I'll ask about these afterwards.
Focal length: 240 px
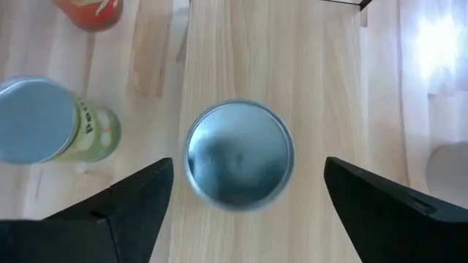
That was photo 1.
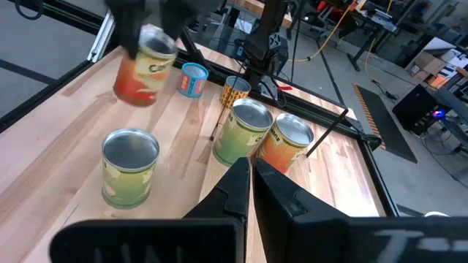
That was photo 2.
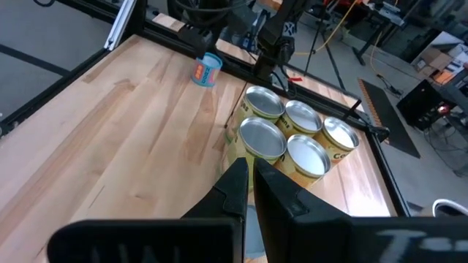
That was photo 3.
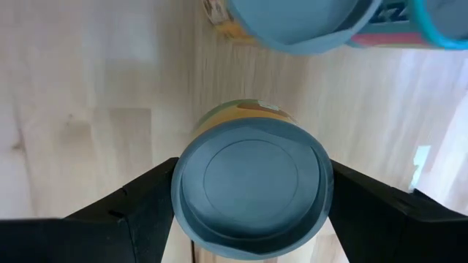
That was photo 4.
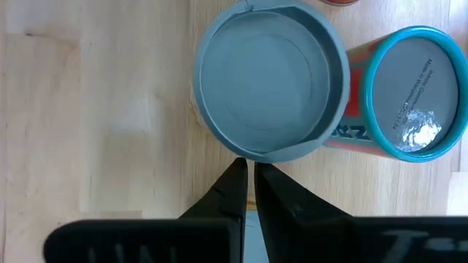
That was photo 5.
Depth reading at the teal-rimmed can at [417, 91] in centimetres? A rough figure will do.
11

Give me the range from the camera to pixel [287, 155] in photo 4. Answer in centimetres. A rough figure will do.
9

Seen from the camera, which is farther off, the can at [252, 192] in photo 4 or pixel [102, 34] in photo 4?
pixel [102, 34] in photo 4

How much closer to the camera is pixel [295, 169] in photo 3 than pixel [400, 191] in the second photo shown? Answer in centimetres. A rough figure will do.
171

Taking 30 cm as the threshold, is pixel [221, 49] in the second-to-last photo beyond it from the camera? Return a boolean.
false

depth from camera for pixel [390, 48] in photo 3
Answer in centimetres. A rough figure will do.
423

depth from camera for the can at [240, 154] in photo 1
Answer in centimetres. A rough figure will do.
15

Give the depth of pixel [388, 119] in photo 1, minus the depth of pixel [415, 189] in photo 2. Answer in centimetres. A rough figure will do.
-180

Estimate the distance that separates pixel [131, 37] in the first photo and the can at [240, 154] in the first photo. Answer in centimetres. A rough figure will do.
23

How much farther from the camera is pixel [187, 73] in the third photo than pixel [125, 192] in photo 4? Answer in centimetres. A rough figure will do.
52

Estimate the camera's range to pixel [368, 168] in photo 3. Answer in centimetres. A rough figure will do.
60

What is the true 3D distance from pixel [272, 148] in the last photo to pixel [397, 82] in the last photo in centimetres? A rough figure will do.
7

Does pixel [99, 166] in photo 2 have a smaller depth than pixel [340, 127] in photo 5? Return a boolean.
false

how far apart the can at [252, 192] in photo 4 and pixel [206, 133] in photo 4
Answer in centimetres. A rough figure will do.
3

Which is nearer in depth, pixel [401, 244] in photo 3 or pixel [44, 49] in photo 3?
pixel [401, 244] in photo 3

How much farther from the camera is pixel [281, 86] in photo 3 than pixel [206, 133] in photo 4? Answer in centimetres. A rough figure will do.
59

